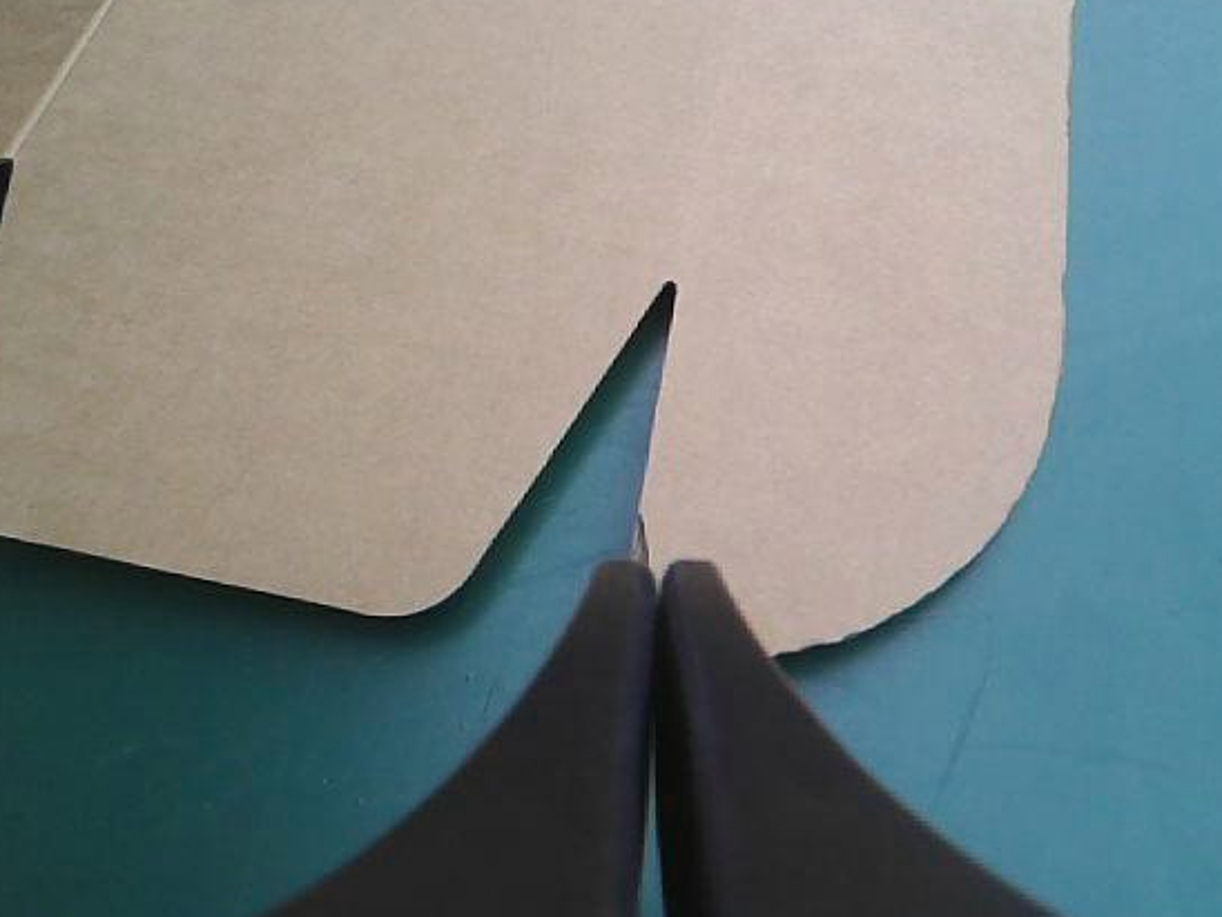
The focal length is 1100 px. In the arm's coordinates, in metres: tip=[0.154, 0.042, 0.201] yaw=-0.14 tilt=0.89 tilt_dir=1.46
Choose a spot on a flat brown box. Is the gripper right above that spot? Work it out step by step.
Flat brown box: pixel (489, 157)
Spot straight below the gripper: (659, 806)
Offset right in the picture ≈ -0.049 m
Offset up in the picture ≈ 0.167 m
Picture right, in the arm's axes = (cos(yaw), sin(yaw)) = (cos(-0.14), sin(-0.14)) = (0.990, -0.140)
Picture up, in the arm's axes = (-sin(yaw), cos(yaw)) = (0.140, 0.990)
Move = offset right * picture right + offset up * picture up = -0.049 * (0.990, -0.140) + 0.167 * (0.140, 0.990) = (-0.025, 0.172) m
New position = tip + move = (0.154, 0.042) + (-0.025, 0.172) = (0.129, 0.214) m
Length of the move = sqrt((-0.025)^2 + 0.172^2) = 0.174 m
Lined up (within 0.02 m)? 0.174 >= 0.02, so no
